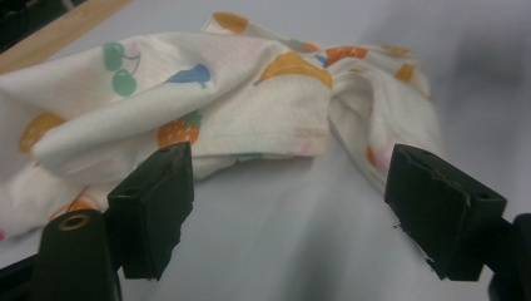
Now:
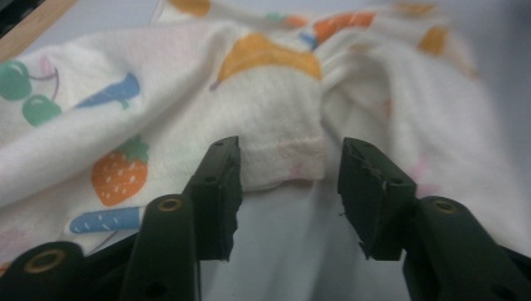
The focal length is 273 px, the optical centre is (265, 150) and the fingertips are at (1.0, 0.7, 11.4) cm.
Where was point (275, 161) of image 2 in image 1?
[293, 138]
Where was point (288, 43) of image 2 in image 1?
[311, 61]
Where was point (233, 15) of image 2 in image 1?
[264, 36]
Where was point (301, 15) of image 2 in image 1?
[313, 43]
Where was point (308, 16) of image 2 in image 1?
[319, 45]
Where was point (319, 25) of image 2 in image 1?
[330, 52]
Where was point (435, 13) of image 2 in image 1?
[408, 55]
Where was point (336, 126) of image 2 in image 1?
[333, 121]
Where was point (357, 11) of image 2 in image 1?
[356, 46]
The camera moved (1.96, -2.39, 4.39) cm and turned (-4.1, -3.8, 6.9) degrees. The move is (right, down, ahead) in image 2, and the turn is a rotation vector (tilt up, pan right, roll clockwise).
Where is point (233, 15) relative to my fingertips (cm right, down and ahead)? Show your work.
In image 1: (264, 36)
Lens distortion: small
Without the rotation = (264, 36) rotated by (4.1, 3.8, -6.9) degrees = (267, 12)
Shift in x = 267 - 233 = 34 px
Pixels from centre = 267 - 265 = 2 px
Depth = (focal length * move right - pixels from centre * move ahead) / shift = (273 * 1.96 - 2 * 4.39) / 34 = (535.08 - 8.78) / 34 = 526.3 / 34 = 15.5 cm
Right of the camera = (x - centre x) * depth / focal length = (233 - 265) * 15.5 / 273 = -1.8 cm
Down from the camera = (y - centre y) * depth / focal length = (15 - 150) * 15.5 / 273 = -7.7 cm
From the fingertips = (right, down, depth) - fingertips = (-1.8, -7.7, 15.5) - (1.0, 0.7, 11.4) = (-2.8, -8.4, 4.1) cm
Between the fingers? no
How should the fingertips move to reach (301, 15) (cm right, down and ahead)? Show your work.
In image 1: (313, 43)
Lens distortion: small
Without the rotation = (313, 43) rotated by (4.1, 3.8, -6.9) degrees = (319, 12)
Shift in x = 319 - 301 = 18 px
Pixels from centre = 319 - 265 = 54 px
Depth = (focal length * move right - pixels from centre * move ahead) / shift = (273 * 1.96 - 54 * 4.39) / 18 = (535.08 - 237.06) / 18 = 298.02 / 18 = 16.6 cm
Right of the camera = (x - centre x) * depth / focal length = (301 - 265) * 16.6 / 273 = 2.2 cm
Down from the camera = (y - centre y) * depth / focal length = (15 - 150) * 16.6 / 273 = -8.2 cm
From the fingertips = (right, down, depth) - fingertips = (2.2, -8.2, 16.6) - (1.0, 0.7, 11.4) = (1.2, -8.9, 5.2) cm
Between the fingers? no
